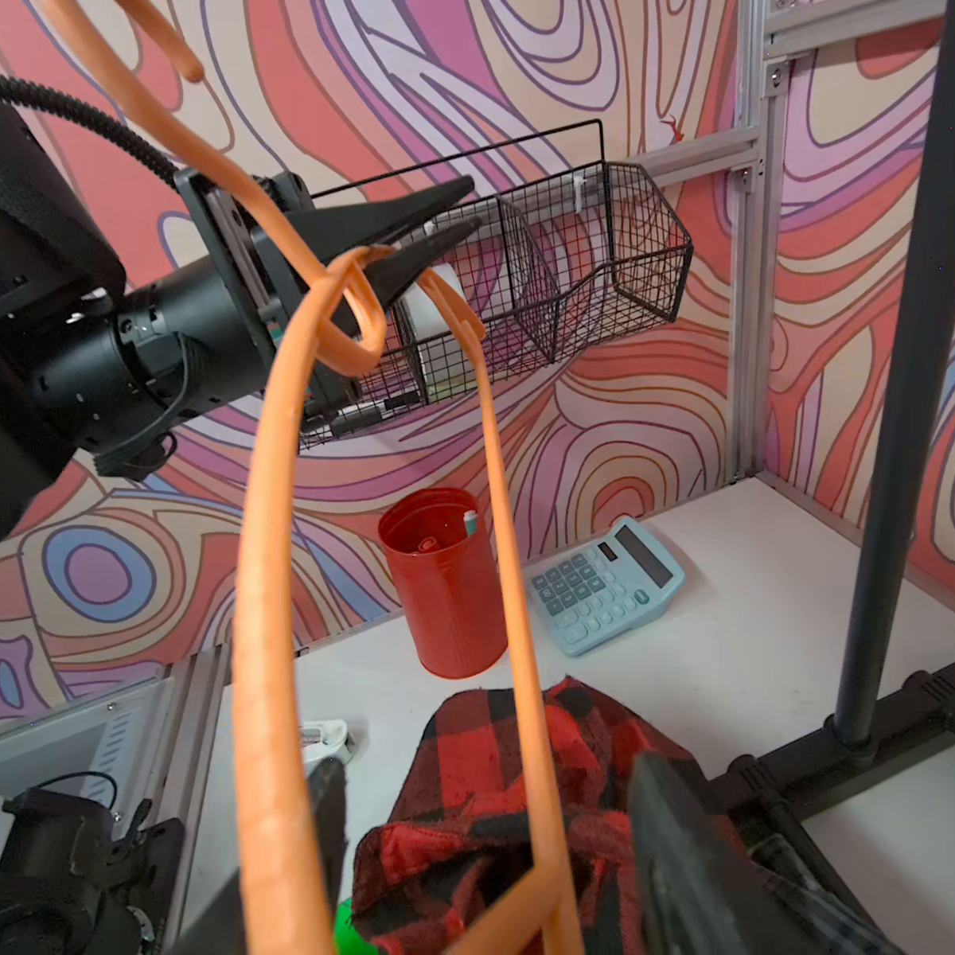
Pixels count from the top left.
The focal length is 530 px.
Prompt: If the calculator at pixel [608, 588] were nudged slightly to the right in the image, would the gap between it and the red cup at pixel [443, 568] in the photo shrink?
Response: no

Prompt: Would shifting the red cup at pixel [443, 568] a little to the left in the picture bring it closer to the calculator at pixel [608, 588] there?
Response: no

